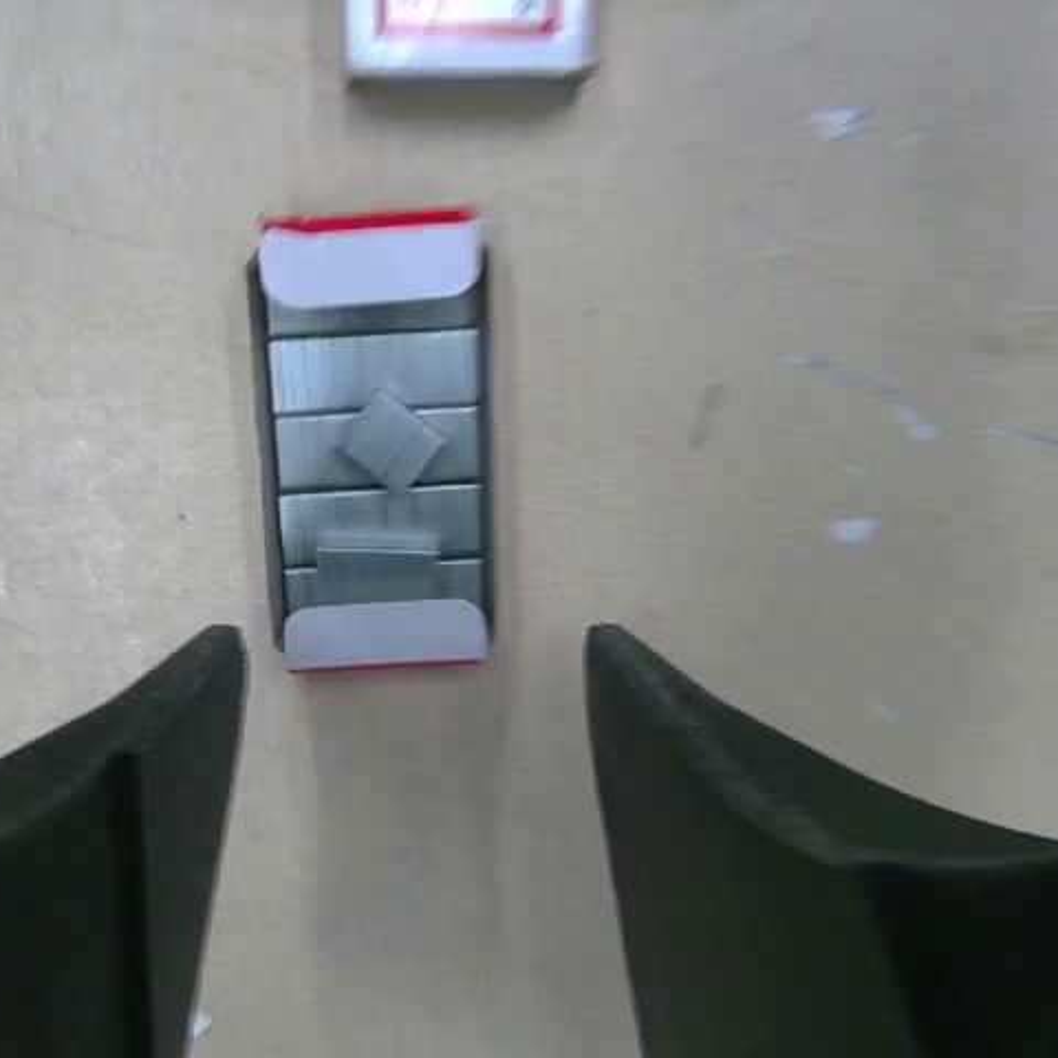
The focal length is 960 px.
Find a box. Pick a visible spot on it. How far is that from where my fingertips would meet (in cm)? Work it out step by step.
Where the fingertips would meet: pixel (413, 643), depth ≈ 15.0 cm
Box: pixel (369, 281), depth ≈ 14.7 cm
Forward = object depth - fingertip depth = 14.7 - 15.0 = -0.3 cm
Right of the fingertips ≈ -0.7 cm
Down from the fingertips ≈ -5.6 cm
Straight-line distance = √(forward² + right² + down²) = √((-0.3)² + (-0.7)² + (-5.6)²) = 5.7 cm
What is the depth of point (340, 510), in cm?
16.6
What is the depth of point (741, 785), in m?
0.084
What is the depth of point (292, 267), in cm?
14.7
